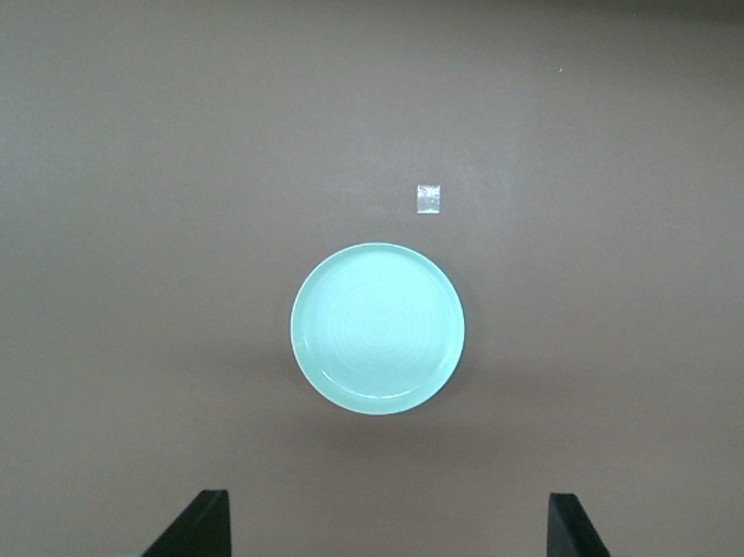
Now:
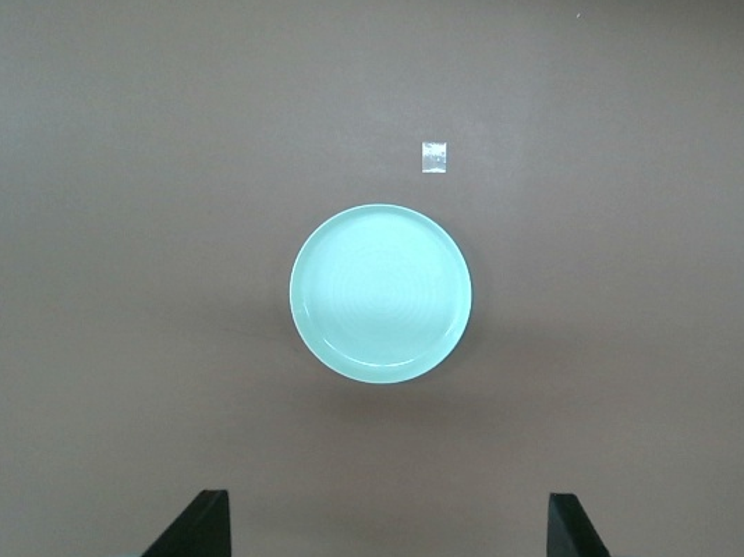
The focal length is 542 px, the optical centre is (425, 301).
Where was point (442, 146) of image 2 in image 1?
[436, 189]
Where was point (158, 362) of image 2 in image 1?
[161, 395]
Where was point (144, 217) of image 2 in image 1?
[152, 256]
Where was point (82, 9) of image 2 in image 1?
[103, 64]
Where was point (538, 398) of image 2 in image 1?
[530, 429]
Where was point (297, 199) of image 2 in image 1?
[299, 239]
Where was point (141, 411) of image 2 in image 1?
[143, 443]
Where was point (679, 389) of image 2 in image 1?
[666, 419]
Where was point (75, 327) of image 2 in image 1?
[83, 361]
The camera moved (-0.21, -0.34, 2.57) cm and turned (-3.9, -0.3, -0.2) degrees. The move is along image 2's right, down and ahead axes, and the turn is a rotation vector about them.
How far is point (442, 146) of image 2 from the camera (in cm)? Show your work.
Match in image 1: (436, 189)
Lens distortion: small
Without the rotation = (436, 189) rotated by (3.9, 0.3, 0.2) degrees = (440, 150)
Shift in y = 150 - 146 = 4 px, too small to triangulate
Estimated depth: about 54.2 cm
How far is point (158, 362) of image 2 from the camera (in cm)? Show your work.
Match in image 1: (161, 395)
Lens distortion: small
Without the rotation = (161, 395) rotated by (3.9, 0.3, 0.2) degrees = (167, 356)
Shift in x = 167 - 158 = 9 px, too small to triangulate
Estimated depth: about 57.5 cm
